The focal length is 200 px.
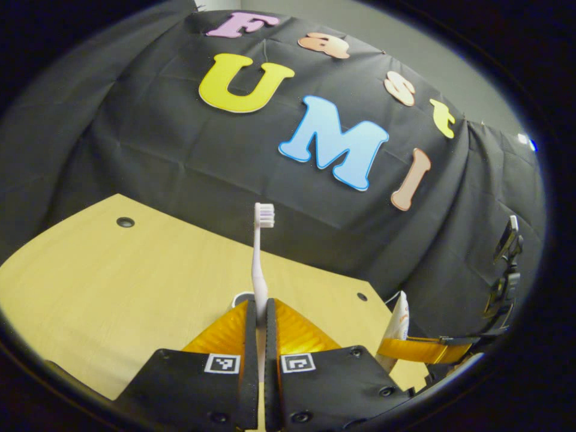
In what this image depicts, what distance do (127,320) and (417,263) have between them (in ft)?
4.007

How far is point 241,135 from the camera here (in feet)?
1.944

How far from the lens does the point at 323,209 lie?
758 millimetres

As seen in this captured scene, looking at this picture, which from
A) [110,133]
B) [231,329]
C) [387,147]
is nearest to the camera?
[231,329]

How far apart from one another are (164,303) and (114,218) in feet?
1.206

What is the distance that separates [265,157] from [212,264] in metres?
0.439

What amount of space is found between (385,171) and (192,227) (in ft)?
2.697

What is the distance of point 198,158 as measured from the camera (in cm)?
59.4

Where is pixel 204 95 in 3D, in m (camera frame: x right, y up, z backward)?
(-0.266, 0.486, -0.501)

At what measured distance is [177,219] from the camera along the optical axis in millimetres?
632

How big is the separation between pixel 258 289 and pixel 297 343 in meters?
0.063

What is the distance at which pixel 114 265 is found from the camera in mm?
272

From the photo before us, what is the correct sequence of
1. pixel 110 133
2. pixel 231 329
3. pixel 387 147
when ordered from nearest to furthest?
pixel 231 329 < pixel 110 133 < pixel 387 147

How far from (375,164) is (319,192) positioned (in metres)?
0.286

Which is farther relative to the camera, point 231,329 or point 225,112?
point 225,112

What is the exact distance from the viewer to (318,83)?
557 millimetres

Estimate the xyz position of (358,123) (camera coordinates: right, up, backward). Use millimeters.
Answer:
(293, 409, -642)

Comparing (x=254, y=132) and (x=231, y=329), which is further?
(x=254, y=132)

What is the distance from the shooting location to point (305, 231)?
784mm

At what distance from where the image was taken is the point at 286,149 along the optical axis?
2.093ft

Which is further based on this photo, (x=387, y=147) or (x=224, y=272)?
(x=387, y=147)

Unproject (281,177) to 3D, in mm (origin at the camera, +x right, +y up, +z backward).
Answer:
(-22, 155, -678)

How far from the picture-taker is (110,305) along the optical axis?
0.620 feet
